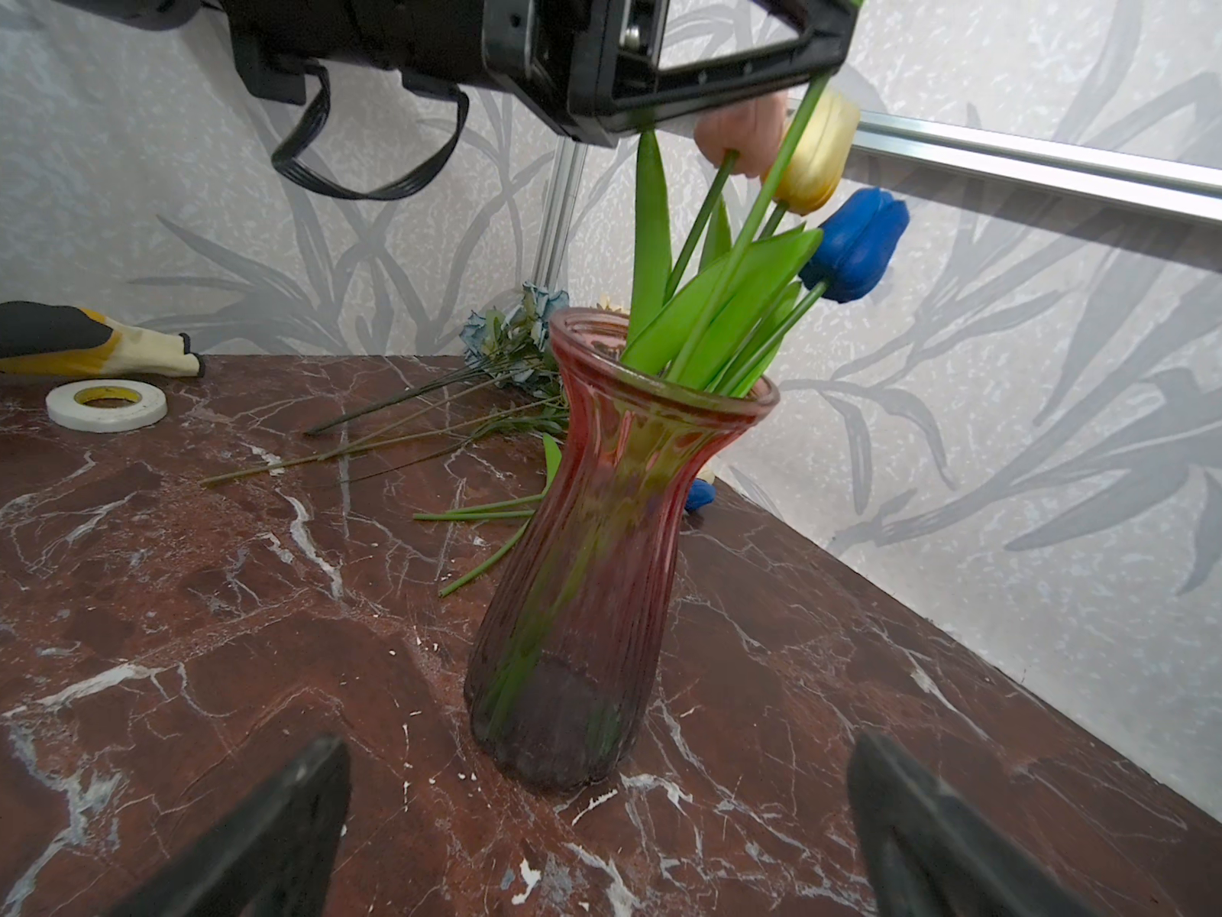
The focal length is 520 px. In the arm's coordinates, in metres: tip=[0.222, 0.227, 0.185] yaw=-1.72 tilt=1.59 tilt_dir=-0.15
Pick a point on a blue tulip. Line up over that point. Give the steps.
Blue tulip: at (864, 227)
Where the gripper would land: below the picture
Error right in the picture ≈ 0.090 m
Error up in the picture ≈ 0.165 m
Picture right, in the arm's axes = (cos(yaw), sin(yaw)) = (cos(-1.72), sin(-1.72)) = (-0.149, -0.989)
Picture up, in the arm's axes = (-sin(yaw), cos(yaw)) = (0.989, -0.149)
Move = error right × picture right + error up × picture up = 0.090 × (-0.149, -0.989) + 0.165 × (0.989, -0.149) = (0.150, -0.114) m
Goal = tip + move = (0.222, 0.227) + (0.150, -0.114) = (0.372, 0.113) m
Distance to move = √(0.150² + (-0.114)²) = 0.188 m
Lined up before moving (within 0.02 m)? 0.188 ≥ 0.02, so no
